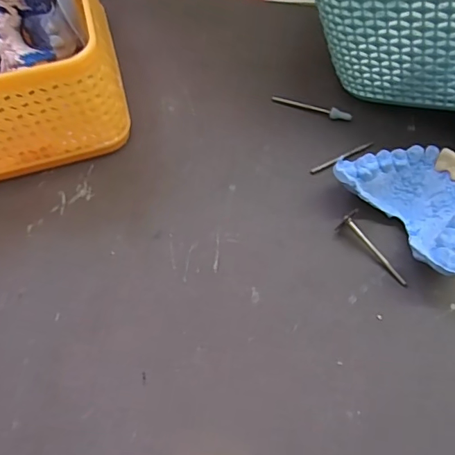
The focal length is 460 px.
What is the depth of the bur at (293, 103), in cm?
26.9
